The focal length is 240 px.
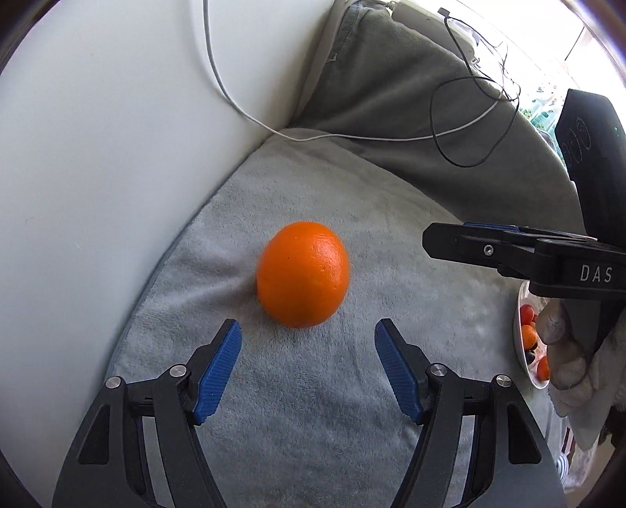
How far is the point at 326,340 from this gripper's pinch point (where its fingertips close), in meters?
0.056

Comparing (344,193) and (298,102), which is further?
(298,102)

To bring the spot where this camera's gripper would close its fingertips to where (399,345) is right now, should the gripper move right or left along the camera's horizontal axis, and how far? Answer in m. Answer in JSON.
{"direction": "right", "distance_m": 0.037}

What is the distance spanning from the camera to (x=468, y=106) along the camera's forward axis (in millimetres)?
209

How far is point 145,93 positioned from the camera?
0.241 ft

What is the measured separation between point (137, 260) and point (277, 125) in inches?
9.29

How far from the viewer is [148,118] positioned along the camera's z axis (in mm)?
87

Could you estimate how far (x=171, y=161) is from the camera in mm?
128

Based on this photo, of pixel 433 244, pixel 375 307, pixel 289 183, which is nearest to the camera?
pixel 433 244

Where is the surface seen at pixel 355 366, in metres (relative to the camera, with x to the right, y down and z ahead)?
(0.037, 0.084, 0.173)

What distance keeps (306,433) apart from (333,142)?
0.329m

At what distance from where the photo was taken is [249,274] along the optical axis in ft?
0.597

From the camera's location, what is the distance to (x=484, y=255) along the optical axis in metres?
0.090

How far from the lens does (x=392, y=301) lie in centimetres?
21.2

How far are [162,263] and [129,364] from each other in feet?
0.276

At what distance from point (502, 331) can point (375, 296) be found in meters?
0.224

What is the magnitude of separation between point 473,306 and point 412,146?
0.233 meters

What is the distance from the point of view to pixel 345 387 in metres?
0.161

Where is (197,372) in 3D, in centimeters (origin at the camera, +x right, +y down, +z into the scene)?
(-4.0, 4.1, 7.3)

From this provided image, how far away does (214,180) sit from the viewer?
200 millimetres

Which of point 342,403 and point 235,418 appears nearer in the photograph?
point 235,418

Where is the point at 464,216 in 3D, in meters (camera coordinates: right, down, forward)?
(0.264, -0.072, 0.341)

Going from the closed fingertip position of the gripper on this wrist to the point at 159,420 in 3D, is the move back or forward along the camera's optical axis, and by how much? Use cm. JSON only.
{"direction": "back", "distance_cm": 8.2}

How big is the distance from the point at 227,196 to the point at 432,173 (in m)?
0.278

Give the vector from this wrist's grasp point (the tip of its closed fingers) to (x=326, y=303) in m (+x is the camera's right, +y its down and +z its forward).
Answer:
(0.011, -0.007, 0.016)

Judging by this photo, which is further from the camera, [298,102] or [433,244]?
[298,102]

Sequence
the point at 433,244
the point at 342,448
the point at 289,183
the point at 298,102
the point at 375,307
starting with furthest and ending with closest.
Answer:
the point at 298,102 > the point at 289,183 > the point at 375,307 > the point at 342,448 > the point at 433,244
